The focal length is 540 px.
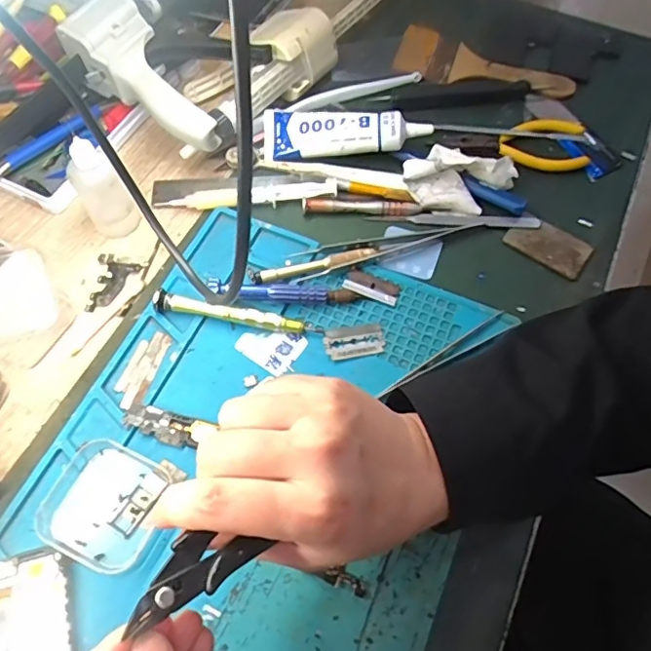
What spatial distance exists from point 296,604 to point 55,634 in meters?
0.128

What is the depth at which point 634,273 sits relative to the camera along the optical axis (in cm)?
134.2

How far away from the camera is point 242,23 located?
0.149 metres

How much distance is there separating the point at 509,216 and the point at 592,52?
0.776ft

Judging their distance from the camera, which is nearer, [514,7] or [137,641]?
[137,641]

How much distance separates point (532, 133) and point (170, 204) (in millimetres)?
304

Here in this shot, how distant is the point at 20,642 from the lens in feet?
0.930

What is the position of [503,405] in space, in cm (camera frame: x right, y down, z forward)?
(9.1, 4.1, 27.6)

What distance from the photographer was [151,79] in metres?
0.417

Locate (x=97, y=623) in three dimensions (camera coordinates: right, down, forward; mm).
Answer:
(-123, 162, 294)

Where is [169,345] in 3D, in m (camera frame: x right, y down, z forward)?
(-0.108, 0.014, 0.374)

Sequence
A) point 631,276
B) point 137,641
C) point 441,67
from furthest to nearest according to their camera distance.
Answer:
point 631,276 → point 441,67 → point 137,641

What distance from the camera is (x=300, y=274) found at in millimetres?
398

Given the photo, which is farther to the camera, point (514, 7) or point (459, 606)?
point (514, 7)

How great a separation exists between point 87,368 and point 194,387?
77 mm

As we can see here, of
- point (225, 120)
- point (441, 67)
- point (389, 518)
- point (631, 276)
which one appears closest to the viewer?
point (389, 518)

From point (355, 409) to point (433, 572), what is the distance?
129mm

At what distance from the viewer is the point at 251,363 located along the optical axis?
36.9 cm

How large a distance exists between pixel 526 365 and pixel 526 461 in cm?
5.1

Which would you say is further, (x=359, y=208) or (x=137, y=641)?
(x=359, y=208)

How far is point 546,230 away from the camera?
0.425 m

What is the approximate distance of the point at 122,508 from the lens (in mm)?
323

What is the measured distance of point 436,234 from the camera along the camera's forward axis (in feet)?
1.384
